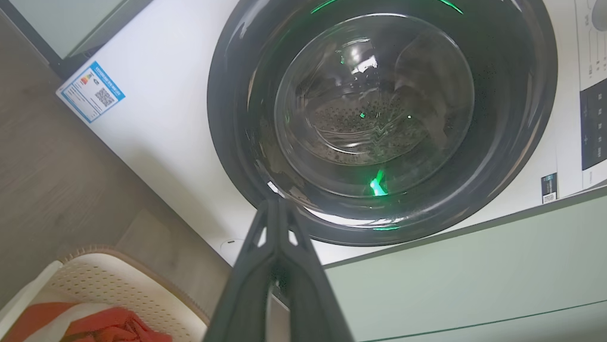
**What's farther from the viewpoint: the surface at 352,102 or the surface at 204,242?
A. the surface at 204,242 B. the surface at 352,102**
A. the surface at 204,242

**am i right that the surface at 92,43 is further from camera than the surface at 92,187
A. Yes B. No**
B. No

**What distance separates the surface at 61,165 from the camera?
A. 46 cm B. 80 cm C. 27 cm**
A. 46 cm

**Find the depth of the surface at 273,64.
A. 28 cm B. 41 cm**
B. 41 cm

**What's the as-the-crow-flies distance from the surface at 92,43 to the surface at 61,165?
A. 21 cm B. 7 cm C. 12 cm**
A. 21 cm

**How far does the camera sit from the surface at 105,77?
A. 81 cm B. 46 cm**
B. 46 cm

